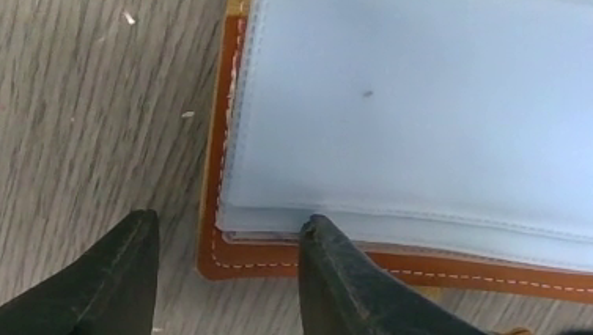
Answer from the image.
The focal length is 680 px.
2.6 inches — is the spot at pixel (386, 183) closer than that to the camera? No.
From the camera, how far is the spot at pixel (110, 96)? ~5.4 inches.
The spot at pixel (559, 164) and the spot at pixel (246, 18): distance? ~2.9 inches.
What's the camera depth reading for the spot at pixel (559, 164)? ~5.9 inches.
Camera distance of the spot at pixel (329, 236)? ~4.9 inches.
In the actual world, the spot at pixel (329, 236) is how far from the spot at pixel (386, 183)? ~1.0 inches.
